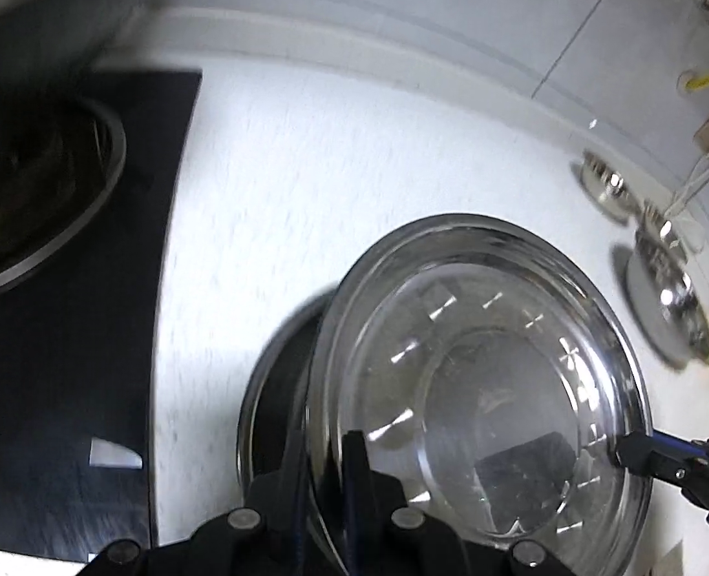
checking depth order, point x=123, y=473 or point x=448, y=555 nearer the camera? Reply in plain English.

Point x=448, y=555, I think.

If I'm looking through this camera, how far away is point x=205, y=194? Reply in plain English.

Roughly 24.0 cm from the viewpoint.

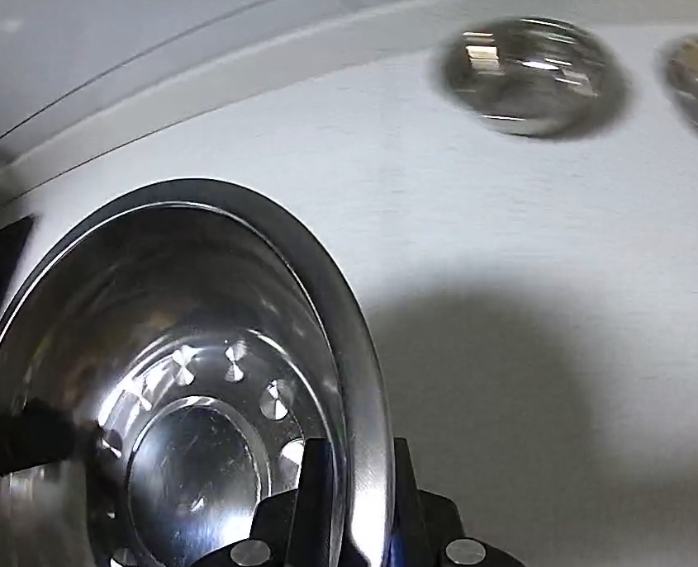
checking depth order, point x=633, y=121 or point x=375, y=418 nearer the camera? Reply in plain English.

Point x=375, y=418, I think.

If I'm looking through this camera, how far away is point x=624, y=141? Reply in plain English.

Roughly 30.9 cm from the viewpoint.

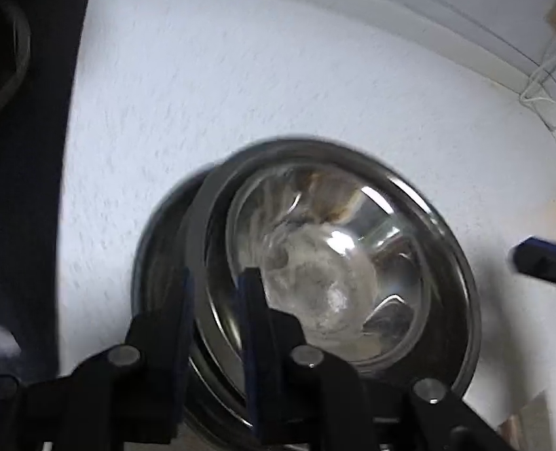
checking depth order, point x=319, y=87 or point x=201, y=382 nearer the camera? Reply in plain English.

Point x=201, y=382, I think.

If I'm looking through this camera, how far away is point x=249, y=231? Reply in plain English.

Roughly 21.2 cm from the viewpoint.

